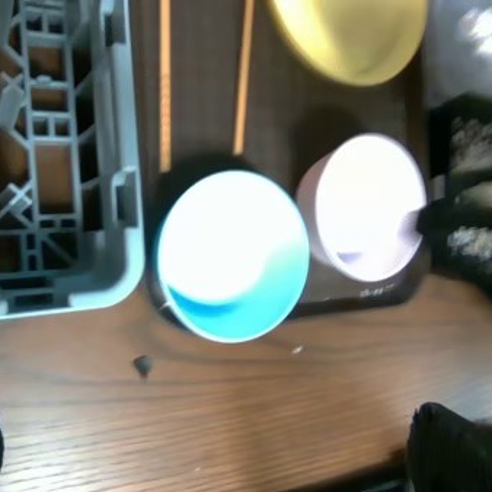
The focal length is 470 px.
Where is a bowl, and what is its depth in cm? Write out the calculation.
Location: (361, 187)
Edge pixels: (346, 142), (384, 278)
Size in pixels = √((384 - 346)² + (278 - 142)²) = 141 px
True size ≈ 12.0 cm
Distance = focal length × true size / size in pixels = 470 × 12.0 / 141 = 40.0 cm
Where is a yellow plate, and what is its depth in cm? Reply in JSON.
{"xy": [355, 37], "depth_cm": 42.9}
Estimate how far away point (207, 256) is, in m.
0.369
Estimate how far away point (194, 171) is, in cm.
36.7
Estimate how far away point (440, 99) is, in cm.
47.6
